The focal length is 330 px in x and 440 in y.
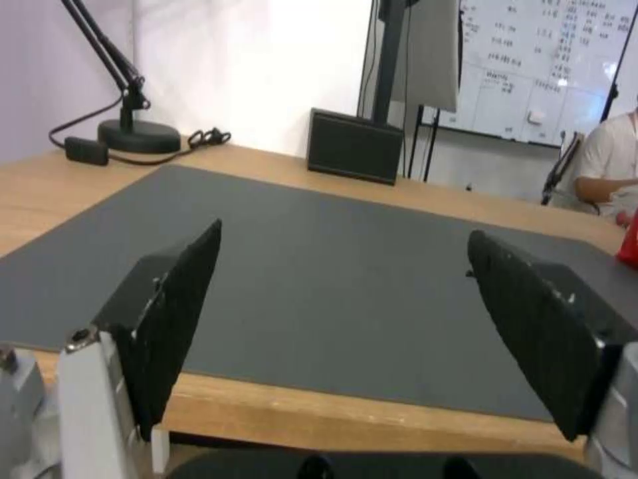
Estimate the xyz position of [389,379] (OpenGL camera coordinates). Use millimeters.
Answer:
(51, -76, -235)

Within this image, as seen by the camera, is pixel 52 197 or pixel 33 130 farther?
pixel 33 130

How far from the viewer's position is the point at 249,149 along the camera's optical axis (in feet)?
2.64

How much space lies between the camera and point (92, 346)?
0.07 metres

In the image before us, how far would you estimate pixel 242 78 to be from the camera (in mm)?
779

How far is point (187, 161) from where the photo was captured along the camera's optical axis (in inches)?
23.78

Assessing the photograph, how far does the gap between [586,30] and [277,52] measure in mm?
3145

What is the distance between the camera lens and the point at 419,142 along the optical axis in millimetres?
2956

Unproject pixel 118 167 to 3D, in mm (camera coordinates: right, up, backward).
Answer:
(-310, 85, -496)

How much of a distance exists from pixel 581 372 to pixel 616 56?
3802 mm

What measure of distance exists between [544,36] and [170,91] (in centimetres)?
308.9

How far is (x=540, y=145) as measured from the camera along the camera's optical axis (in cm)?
291.9

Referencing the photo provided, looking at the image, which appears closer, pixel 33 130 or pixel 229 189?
pixel 229 189

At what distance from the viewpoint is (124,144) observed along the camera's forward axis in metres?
0.58

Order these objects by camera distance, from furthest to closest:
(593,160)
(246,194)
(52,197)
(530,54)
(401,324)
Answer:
(530,54) → (593,160) → (246,194) → (52,197) → (401,324)

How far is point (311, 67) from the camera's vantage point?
0.78m

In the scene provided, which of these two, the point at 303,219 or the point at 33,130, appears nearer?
the point at 303,219

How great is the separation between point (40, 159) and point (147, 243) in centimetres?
28.2

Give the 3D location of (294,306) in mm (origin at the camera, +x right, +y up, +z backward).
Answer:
(-22, -43, -284)

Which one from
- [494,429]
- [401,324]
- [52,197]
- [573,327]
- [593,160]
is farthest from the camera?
[593,160]

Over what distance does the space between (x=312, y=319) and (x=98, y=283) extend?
17.2cm

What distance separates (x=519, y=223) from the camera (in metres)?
0.63

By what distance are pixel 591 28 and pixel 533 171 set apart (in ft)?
3.12
